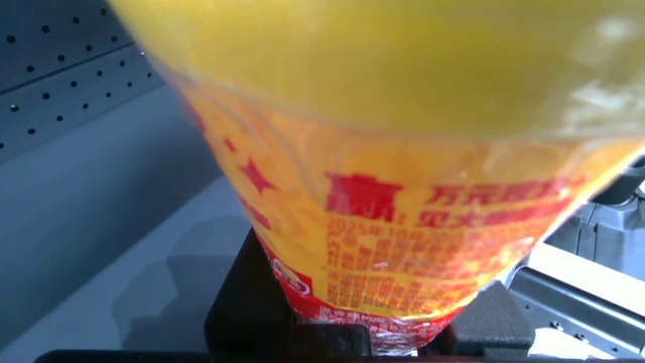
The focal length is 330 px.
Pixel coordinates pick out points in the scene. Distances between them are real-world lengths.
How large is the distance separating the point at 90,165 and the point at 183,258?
5.04 inches

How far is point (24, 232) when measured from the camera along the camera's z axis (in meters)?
0.230

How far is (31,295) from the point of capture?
0.669 feet

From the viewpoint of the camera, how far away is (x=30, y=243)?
226 mm

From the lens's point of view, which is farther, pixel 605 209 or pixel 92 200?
pixel 605 209

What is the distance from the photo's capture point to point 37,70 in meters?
0.272

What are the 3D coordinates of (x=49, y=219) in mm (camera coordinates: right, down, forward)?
(-201, 25, 240)

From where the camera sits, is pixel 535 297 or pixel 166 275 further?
pixel 535 297

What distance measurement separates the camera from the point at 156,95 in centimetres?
35.8

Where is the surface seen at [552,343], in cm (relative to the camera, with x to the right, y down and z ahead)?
(24.9, 17.0, 35.2)

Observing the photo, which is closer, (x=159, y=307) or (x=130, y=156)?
(x=159, y=307)

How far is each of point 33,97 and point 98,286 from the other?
0.598 ft

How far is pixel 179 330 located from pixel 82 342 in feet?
0.175

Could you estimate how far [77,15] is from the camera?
0.280 meters

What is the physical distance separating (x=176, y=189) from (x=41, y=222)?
94 mm

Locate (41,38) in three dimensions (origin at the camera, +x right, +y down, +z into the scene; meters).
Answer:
(-0.229, -0.120, 0.266)

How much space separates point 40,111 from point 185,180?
0.140 m

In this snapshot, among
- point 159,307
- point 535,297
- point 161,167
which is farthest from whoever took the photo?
point 535,297

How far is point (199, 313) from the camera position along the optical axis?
21.4 centimetres

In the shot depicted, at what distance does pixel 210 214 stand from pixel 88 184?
10.3cm

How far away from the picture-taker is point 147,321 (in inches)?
8.08

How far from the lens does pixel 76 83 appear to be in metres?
0.300

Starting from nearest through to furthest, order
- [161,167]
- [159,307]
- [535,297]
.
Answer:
[159,307]
[161,167]
[535,297]
